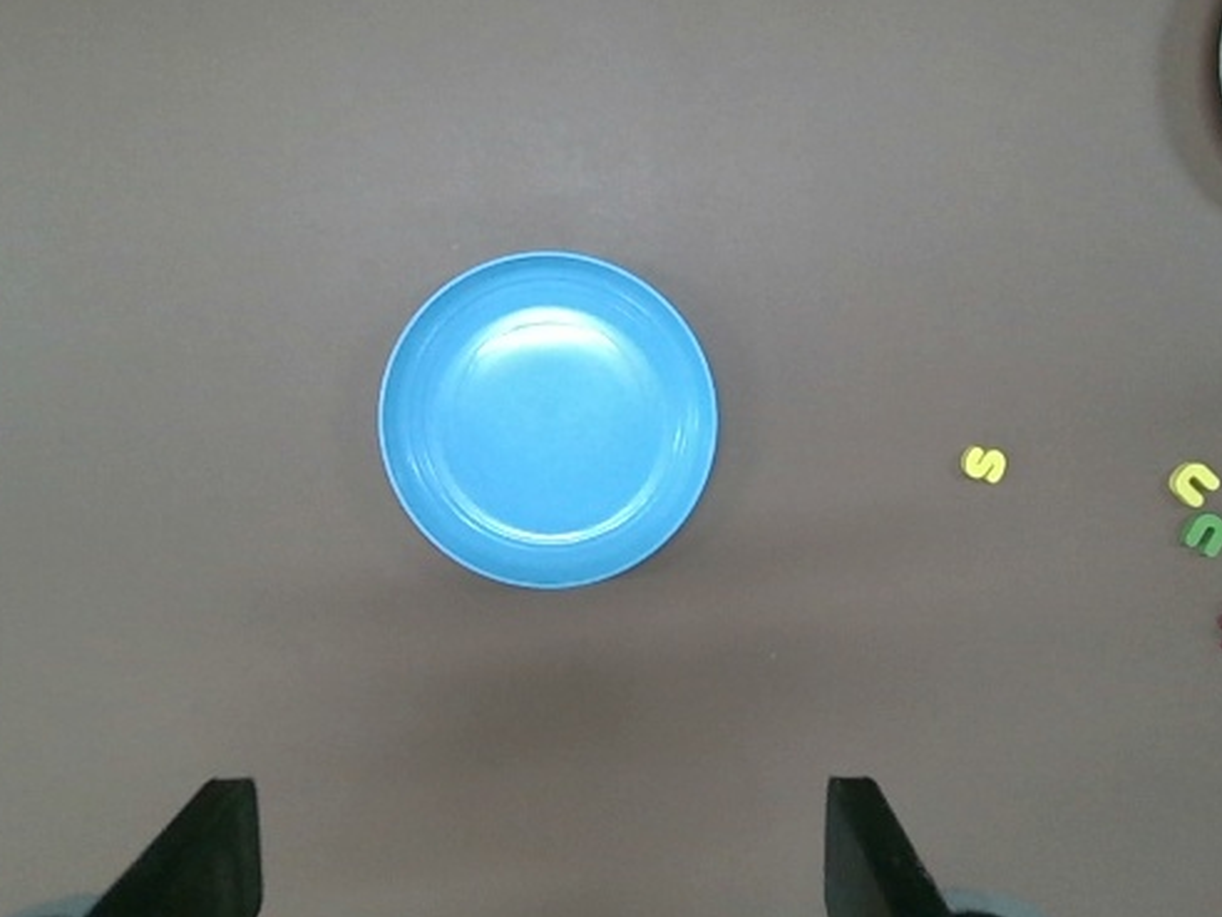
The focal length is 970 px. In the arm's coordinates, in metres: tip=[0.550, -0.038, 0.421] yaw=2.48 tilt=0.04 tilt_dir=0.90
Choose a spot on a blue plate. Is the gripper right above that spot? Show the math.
Blue plate: at (545, 406)
Where the gripper would land: (590, 451)
Offset right in the picture ≈ -0.027 m
Offset up in the picture ≈ 0.028 m
Picture right, in the arm's axes = (cos(yaw), sin(yaw)) = (cos(2.48), sin(2.48)) = (-0.789, 0.614)
Picture up, in the arm's axes = (-sin(yaw), cos(yaw)) = (-0.614, -0.789)
Move = offset right · picture right + offset up · picture up = -0.027 · (-0.789, 0.614) + 0.028 · (-0.614, -0.789) = (0.004, -0.039) m
New position = tip + move = (0.550, -0.038) + (0.004, -0.039) = (0.554, -0.077) m
Distance to move = √(0.004² + (-0.039)²) = 0.039 m
Lined up (within 0.02 m)? 0.039 ≥ 0.02, so no
